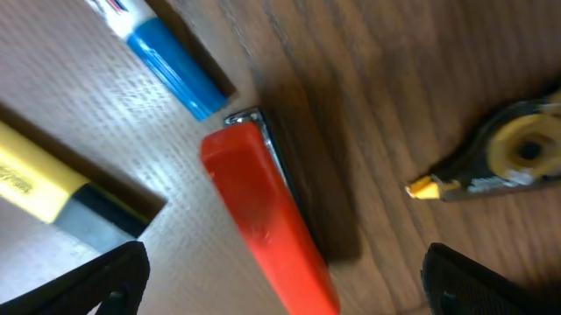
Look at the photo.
- how far from the blue-capped marker at column 133, row 21 are the gripper tips right now
- 9.4 cm
- Camera distance of the red bar at column 237, row 158?
- 8.5 cm
- In the image seen by the wrist camera, must the arm shift upward or downward to aim at the red bar at column 237, row 158?
- Up
